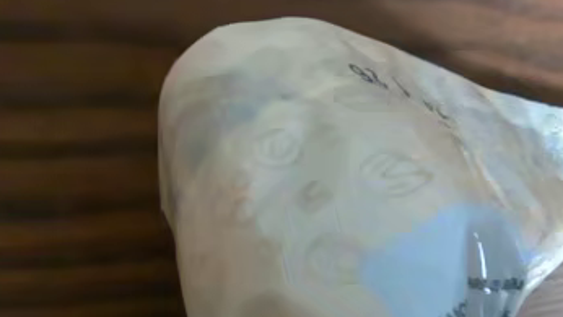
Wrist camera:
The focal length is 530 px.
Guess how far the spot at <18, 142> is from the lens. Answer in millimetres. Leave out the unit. 85
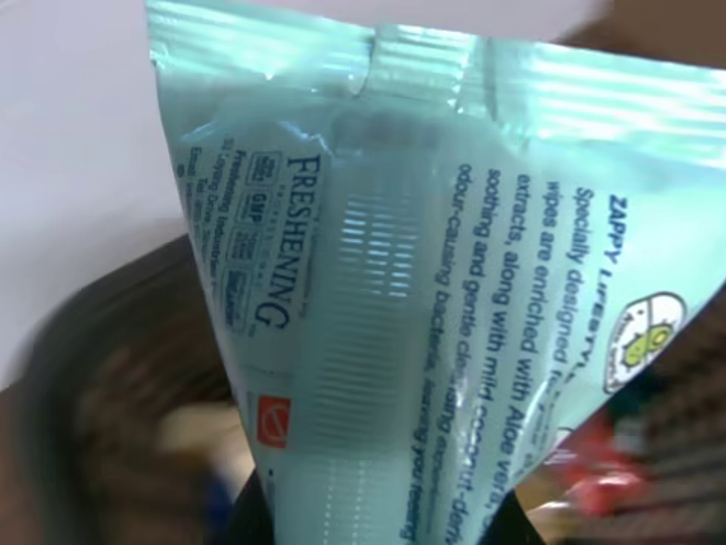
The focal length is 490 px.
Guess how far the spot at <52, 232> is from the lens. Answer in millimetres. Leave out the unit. 448
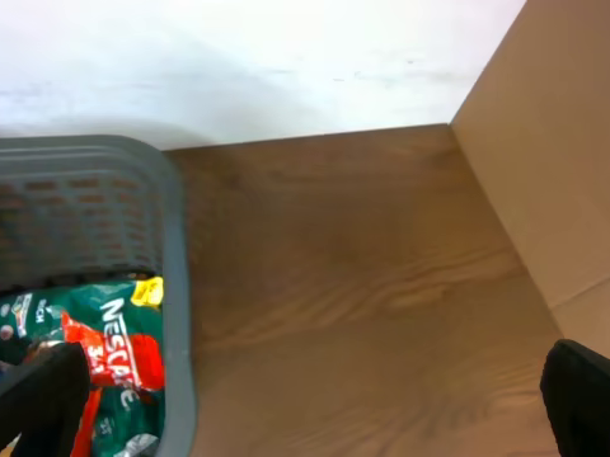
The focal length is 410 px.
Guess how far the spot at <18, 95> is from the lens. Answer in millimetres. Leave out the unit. 555
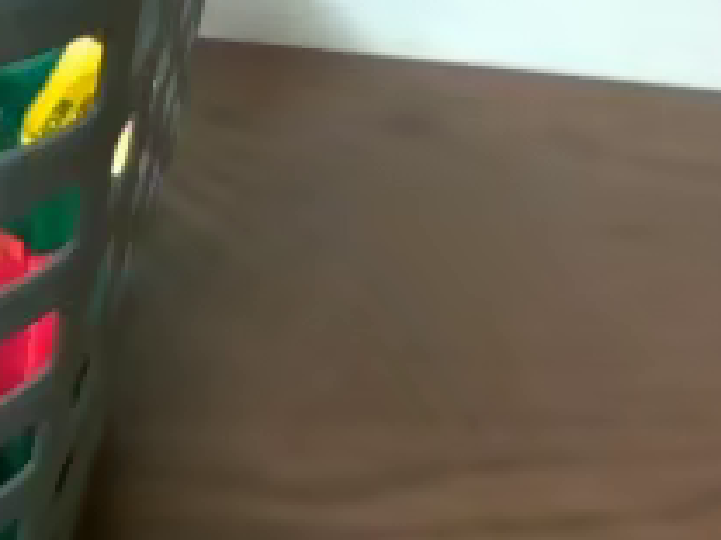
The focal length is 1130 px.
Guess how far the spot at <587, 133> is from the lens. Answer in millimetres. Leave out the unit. 585
